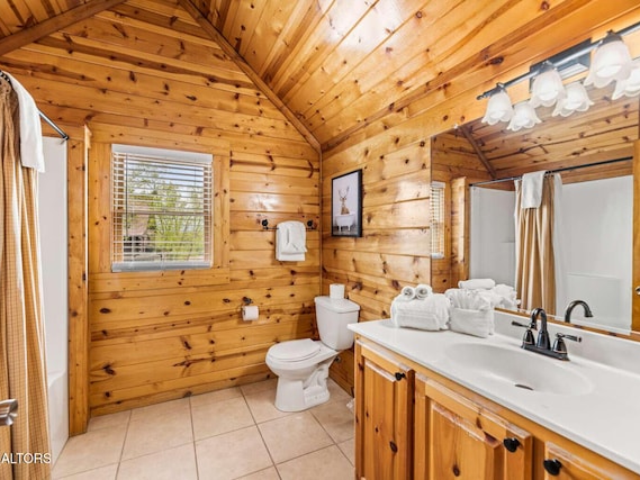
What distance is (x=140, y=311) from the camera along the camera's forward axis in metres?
2.30

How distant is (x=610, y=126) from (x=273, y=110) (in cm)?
234

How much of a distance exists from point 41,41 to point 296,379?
301 centimetres

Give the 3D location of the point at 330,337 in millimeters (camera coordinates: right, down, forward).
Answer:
(80, 798, 2469)

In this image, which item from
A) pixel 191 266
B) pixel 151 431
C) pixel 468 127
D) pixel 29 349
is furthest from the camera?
pixel 191 266

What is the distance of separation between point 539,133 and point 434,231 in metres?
0.68

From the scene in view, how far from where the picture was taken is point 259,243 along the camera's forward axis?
273cm

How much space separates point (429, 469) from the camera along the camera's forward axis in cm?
115

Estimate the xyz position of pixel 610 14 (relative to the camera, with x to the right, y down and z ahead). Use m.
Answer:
(1.05, -0.82, 1.12)

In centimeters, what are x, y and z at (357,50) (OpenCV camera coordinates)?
(23, -117, 187)

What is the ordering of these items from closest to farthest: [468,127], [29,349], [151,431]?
[29,349], [468,127], [151,431]

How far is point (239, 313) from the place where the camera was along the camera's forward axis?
8.68 feet

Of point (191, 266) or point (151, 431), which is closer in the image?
point (151, 431)

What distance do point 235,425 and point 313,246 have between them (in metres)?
1.61

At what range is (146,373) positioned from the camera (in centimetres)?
233

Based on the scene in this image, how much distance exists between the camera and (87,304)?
2032 millimetres

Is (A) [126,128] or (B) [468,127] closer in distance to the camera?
(B) [468,127]

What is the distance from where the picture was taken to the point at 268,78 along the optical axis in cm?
262

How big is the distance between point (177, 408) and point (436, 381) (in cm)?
209

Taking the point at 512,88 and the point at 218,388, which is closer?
the point at 512,88

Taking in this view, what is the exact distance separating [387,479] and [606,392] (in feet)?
2.99

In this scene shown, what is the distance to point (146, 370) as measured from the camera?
2.33m

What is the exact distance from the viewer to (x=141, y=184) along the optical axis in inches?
91.5
